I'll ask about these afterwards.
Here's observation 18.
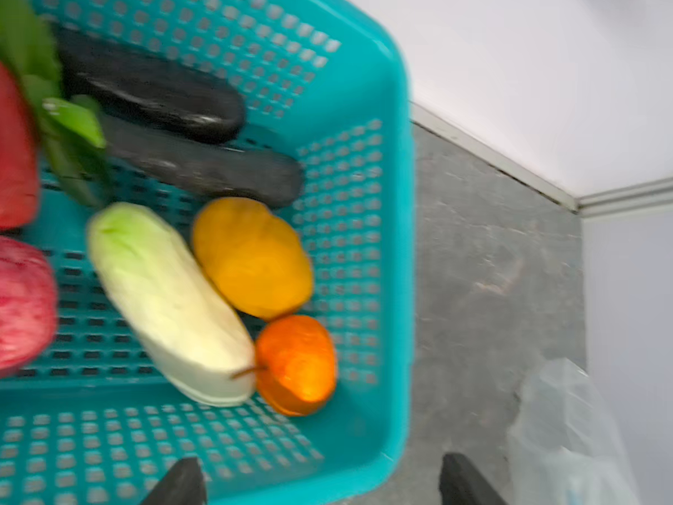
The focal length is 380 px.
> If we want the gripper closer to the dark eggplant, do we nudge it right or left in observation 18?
left
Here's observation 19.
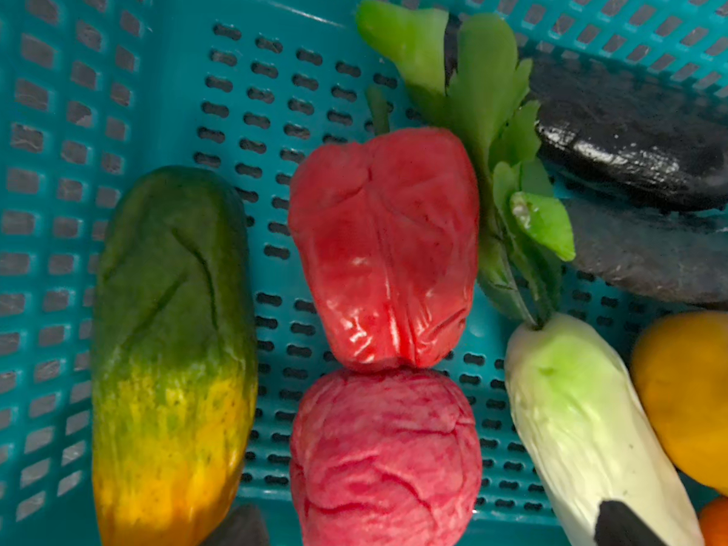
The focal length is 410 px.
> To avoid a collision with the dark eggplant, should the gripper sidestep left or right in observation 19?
left
